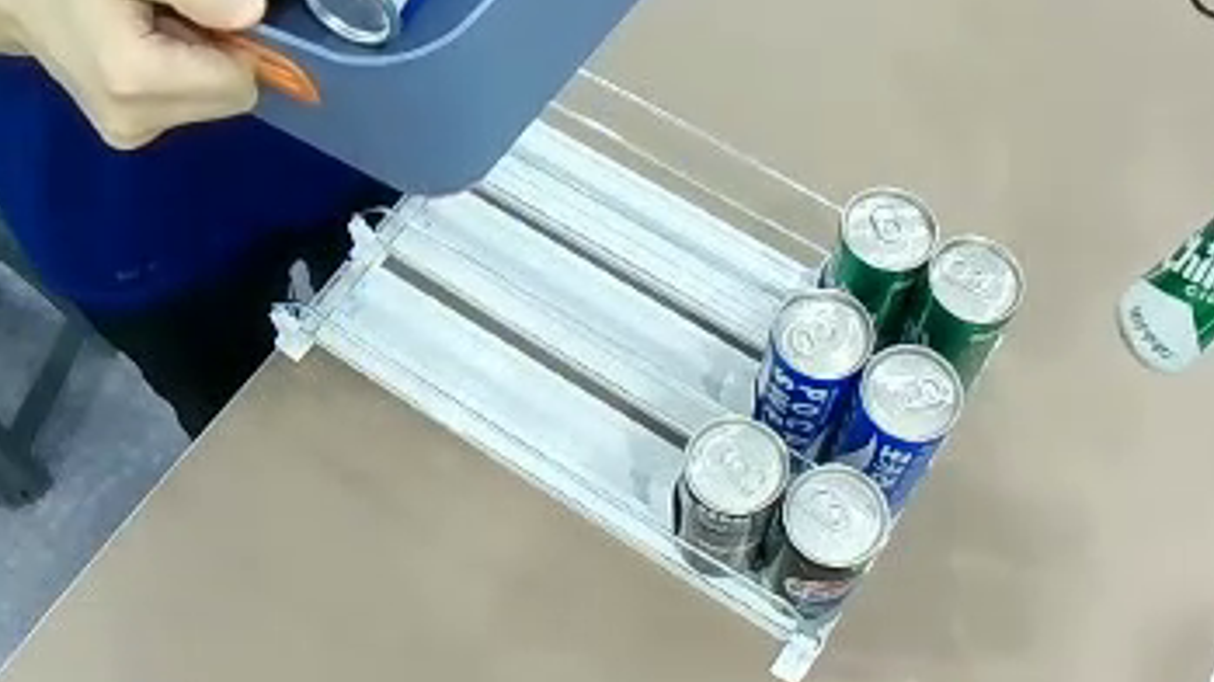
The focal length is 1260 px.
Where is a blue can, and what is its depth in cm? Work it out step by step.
Pixel: (909, 401)
Endpoints: (866, 471), (937, 351)
Size in pixels = √((937 − 866)² + (471 − 351)²) = 139 px
Actual size ≈ 7.2 cm
Distance from the camera = focal length × actual size ÷ size in pixels = 1260 × 7.2 ÷ 139 = 65.3 cm
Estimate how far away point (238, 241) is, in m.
0.84
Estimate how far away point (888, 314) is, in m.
0.66
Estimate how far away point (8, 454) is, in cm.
159.1
